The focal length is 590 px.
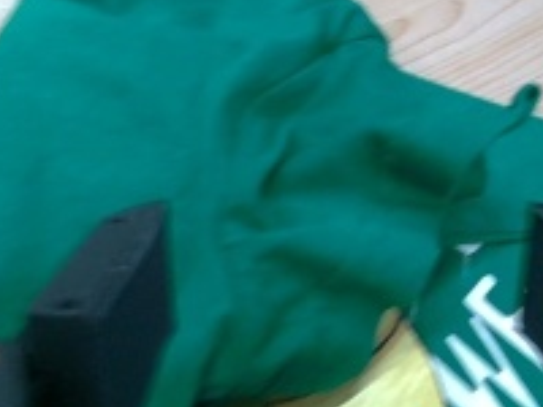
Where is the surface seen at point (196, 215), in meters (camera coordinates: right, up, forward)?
(-0.018, -0.003, 0.147)

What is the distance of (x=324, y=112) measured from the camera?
0.177 m

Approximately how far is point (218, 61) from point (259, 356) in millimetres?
95

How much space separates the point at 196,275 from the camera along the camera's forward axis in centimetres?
13.7

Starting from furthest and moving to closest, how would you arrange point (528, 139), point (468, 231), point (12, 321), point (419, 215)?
1. point (528, 139)
2. point (468, 231)
3. point (419, 215)
4. point (12, 321)

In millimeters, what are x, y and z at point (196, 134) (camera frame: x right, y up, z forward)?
(-20, 19, 164)

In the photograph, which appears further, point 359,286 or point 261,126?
point 261,126

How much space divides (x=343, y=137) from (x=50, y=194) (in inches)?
3.15

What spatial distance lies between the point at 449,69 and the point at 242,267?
14.5cm

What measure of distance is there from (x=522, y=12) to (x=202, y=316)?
22.2cm

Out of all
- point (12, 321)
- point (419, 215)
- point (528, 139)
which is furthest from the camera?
point (528, 139)

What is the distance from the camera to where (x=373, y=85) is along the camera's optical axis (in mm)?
191

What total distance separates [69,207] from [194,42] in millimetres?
70

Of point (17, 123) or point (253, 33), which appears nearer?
point (17, 123)

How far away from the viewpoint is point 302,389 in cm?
13.9

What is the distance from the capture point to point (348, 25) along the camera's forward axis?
8.21 inches

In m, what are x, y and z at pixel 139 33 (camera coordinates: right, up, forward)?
(-0.042, 0.055, 0.192)

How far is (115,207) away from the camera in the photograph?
0.153 metres

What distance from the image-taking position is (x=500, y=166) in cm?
19.4

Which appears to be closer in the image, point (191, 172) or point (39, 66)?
point (191, 172)

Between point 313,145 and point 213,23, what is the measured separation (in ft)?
0.252

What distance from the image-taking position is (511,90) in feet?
0.764

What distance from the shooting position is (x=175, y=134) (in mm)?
165
